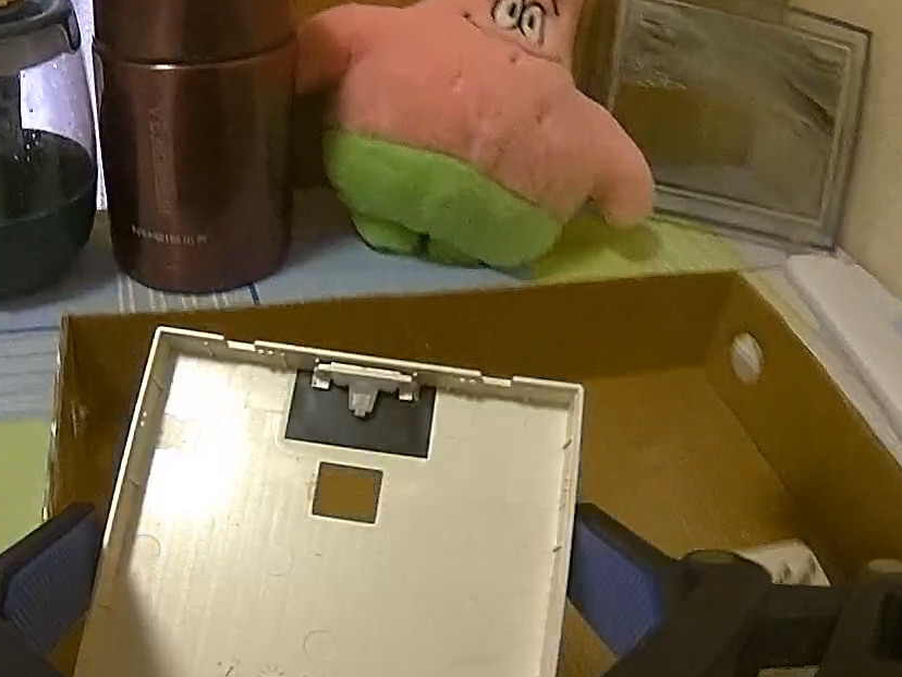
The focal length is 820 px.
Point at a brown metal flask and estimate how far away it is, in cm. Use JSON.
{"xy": [195, 4], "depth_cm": 38.0}
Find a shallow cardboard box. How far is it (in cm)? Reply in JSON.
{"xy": [704, 458], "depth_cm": 37.5}
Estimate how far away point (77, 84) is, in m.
0.416
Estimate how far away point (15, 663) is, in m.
0.072
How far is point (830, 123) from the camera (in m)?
0.513
